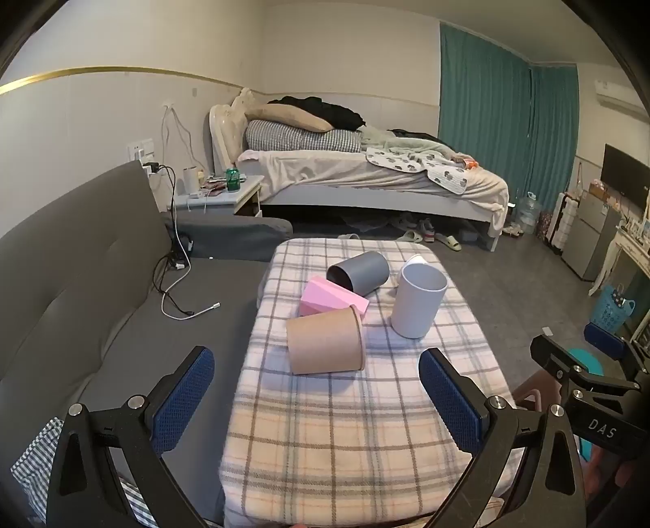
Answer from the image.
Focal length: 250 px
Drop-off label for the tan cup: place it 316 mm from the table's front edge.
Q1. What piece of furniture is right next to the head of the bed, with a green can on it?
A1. A small white bedside table is next to the head of the bed.

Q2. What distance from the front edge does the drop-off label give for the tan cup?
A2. 316 mm

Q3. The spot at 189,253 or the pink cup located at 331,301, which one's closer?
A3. the pink cup located at 331,301

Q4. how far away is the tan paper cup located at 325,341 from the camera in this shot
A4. 0.283m

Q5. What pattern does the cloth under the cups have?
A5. The cloth has a plaid pattern of crossing lines.

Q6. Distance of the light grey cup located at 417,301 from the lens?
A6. 0.325m

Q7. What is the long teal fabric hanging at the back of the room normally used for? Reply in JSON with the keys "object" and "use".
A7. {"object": "curtain", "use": "covering a window to block light and give privacy"}

